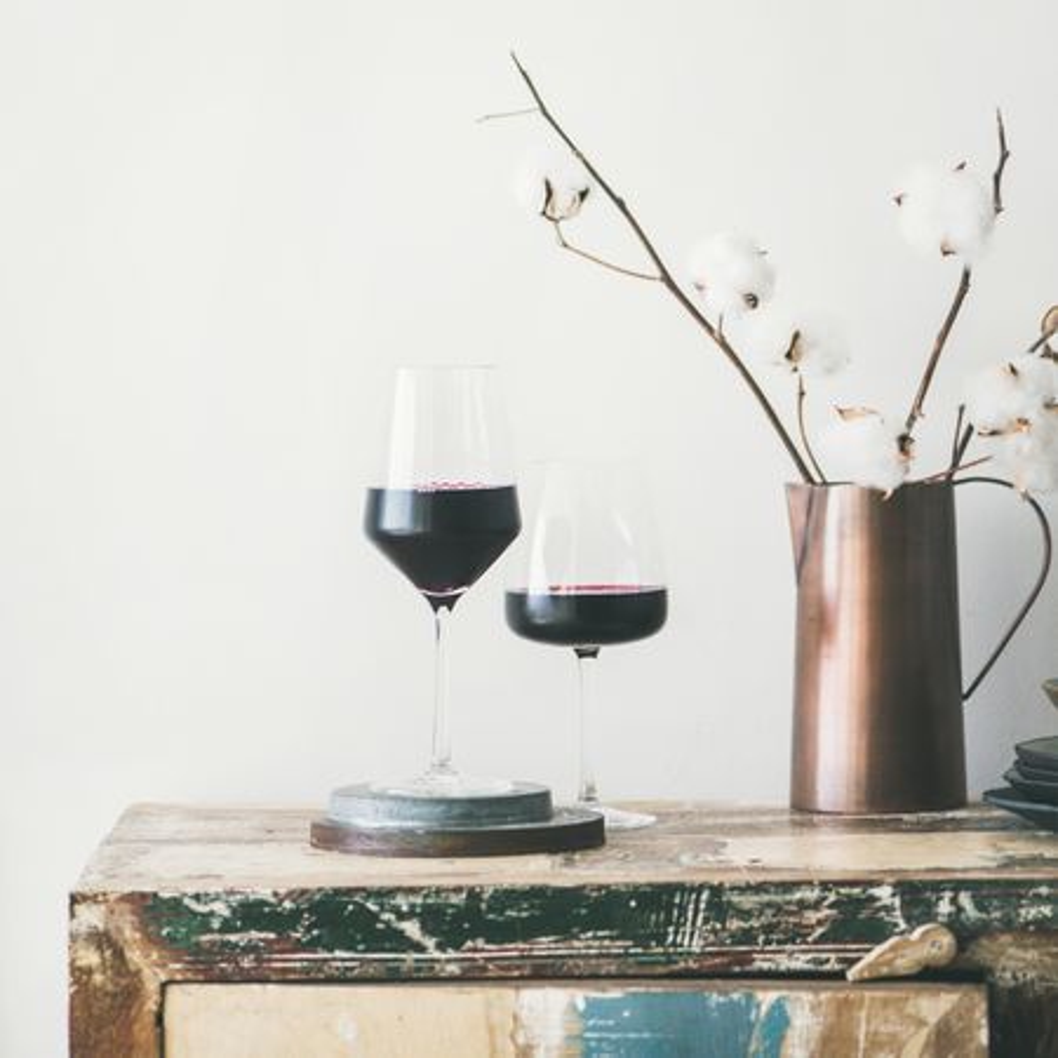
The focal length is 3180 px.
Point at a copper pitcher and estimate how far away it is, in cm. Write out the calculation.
Pixel: (882, 647)
Opposite edges: (875, 809), (887, 497)
Size in the image = √((887 − 875)² + (809 − 497)²) = 312 px
Actual size ≈ 18.2 cm
Depth = focal length × actual size ÷ size in the image = 3180 × 18.2 ÷ 312 = 185.5 cm
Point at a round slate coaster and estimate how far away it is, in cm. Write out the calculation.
Pixel: (464, 838)
Opposite edges: (311, 840), (603, 833)
Size in the image = √((603 − 311)² + (840 − 833)²) = 292 px
Actual size ≈ 15.7 cm
Depth = focal length × actual size ÷ size in the image = 3180 × 15.7 ÷ 292 = 171.0 cm
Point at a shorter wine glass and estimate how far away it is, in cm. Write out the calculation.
Pixel: (591, 584)
Opposite edges: (586, 461), (614, 828)
Size in the image = √((614 − 586)² + (828 − 461)²) = 368 px
Actual size ≈ 21.1 cm
Depth = focal length × actual size ÷ size in the image = 3180 × 21.1 ÷ 368 = 182.3 cm
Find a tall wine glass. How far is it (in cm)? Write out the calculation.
Pixel: (445, 518)
Opposite edges: (440, 795), (445, 367)
Size in the image = √((445 − 440)² + (795 − 367)²) = 428 px
Actual size ≈ 23.9 cm
Depth = focal length × actual size ÷ size in the image = 3180 × 23.9 ÷ 428 = 177.6 cm
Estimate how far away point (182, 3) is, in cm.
199.8
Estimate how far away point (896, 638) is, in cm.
184.8
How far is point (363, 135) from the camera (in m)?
2.004
